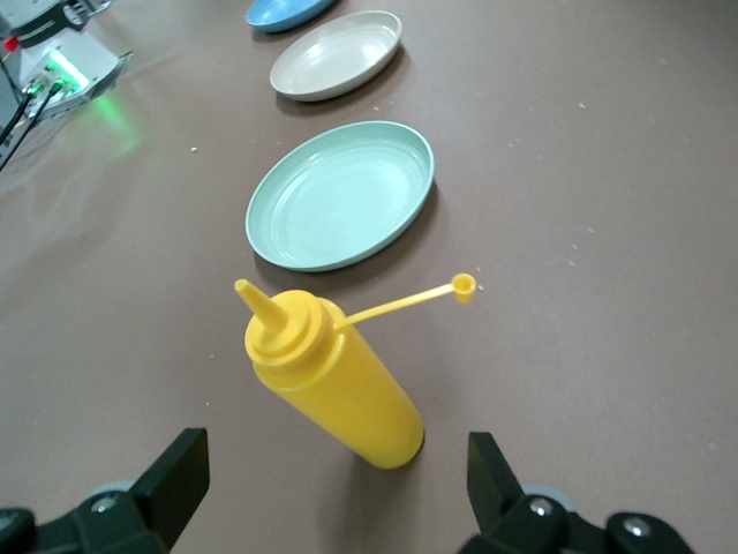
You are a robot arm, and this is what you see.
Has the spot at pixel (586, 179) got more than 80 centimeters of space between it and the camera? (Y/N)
N
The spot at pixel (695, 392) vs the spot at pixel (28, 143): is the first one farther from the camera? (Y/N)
N
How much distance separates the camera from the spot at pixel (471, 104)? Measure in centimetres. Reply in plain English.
The depth is 48.8 centimeters.
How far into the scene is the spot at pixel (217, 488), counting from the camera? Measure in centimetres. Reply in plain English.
Depth: 32.1 centimeters.
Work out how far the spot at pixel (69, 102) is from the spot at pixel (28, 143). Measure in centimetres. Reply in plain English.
roughly 12.4 centimeters
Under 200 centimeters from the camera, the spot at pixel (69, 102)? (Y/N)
Y
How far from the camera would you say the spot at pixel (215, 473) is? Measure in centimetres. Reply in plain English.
That's 32.8 centimeters.
